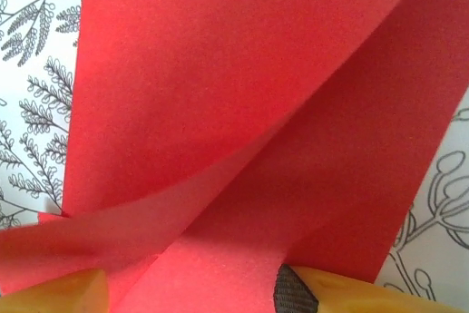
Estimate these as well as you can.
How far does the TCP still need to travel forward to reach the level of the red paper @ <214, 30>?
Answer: 21 mm
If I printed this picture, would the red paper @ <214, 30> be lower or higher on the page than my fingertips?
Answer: higher
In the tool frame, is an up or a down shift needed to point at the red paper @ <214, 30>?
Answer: up
